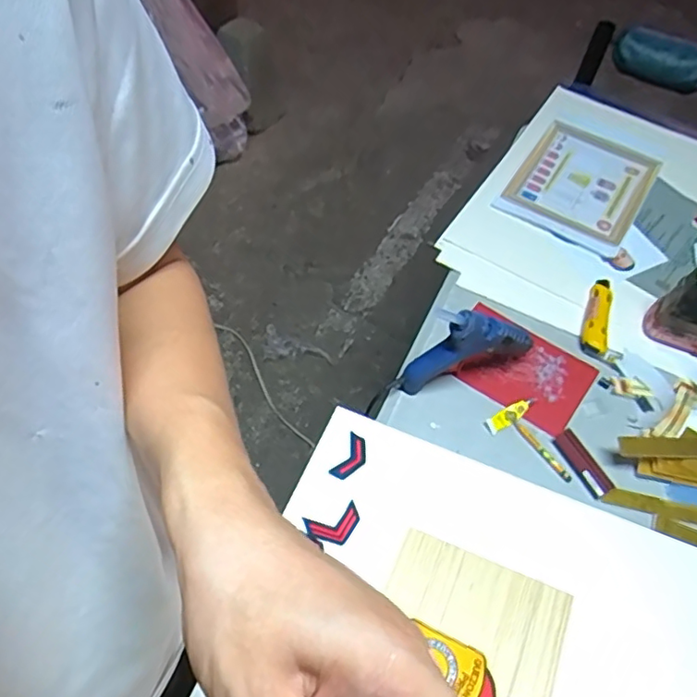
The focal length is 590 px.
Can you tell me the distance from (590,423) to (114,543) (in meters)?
0.646

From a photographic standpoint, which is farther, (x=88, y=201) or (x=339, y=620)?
(x=88, y=201)

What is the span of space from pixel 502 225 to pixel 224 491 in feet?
2.852

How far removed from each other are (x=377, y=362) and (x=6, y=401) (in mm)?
1403

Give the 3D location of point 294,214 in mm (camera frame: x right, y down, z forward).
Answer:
(-180, -420, 1985)

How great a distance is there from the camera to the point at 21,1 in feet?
0.656

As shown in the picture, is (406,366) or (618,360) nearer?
(406,366)

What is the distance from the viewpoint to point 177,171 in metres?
0.331

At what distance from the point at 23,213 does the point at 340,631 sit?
0.186 metres

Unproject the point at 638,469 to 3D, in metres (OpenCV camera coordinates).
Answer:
(0.363, 0.155, 0.736)

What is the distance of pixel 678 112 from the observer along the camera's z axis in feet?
5.976

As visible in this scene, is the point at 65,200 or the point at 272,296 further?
the point at 272,296

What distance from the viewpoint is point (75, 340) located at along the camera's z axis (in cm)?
25.5

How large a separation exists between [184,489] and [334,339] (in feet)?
4.966

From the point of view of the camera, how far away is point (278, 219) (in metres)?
1.985

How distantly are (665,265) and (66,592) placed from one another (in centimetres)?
96.0

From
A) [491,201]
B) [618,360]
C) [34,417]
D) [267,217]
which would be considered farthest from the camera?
[267,217]

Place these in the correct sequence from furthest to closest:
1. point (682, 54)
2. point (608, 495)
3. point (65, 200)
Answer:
point (682, 54)
point (608, 495)
point (65, 200)

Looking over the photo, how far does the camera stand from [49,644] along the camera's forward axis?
1.050ft

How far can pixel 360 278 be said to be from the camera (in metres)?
1.842

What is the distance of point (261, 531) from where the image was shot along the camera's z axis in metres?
0.199

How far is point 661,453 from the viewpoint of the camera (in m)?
0.726

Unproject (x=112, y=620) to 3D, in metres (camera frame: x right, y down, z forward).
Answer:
(-0.157, 0.180, 0.361)
